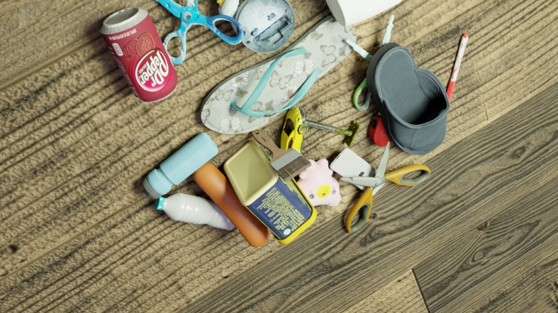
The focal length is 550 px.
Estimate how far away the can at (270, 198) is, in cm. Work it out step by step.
Edge pixels: (232, 155), (303, 231)
True span across the line of sight ≈ 16.1 cm
Span in pixels = √((303 − 232)² + (231 − 155)²) = 104 px
Distance from the camera = focal length × true span / span in pixels = 550 × 16.1 / 104 = 85.1 cm
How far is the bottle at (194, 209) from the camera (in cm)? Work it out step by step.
Edge pixels: (155, 205), (229, 219)
True span across the line of sight ≈ 12.0 cm
Span in pixels = √((229 − 155)² + (219 − 205)²) = 75 px
Distance from the camera = focal length × true span / span in pixels = 550 × 12.0 / 75 = 88.0 cm
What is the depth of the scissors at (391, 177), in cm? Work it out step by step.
Edge pixels: (345, 227), (427, 166)
True span across the line of sight ≈ 18.5 cm
Span in pixels = √((427 − 345)² + (227 − 166)²) = 102 px
Distance from the camera = focal length × true span / span in pixels = 550 × 18.5 / 102 = 99.8 cm
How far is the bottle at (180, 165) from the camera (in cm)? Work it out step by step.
Edge pixels: (146, 192), (213, 140)
True span across the line of sight ≈ 12.5 cm
Span in pixels = √((213 − 146)² + (192 − 140)²) = 85 px
Distance from the camera = focal length × true span / span in pixels = 550 × 12.5 / 85 = 80.9 cm
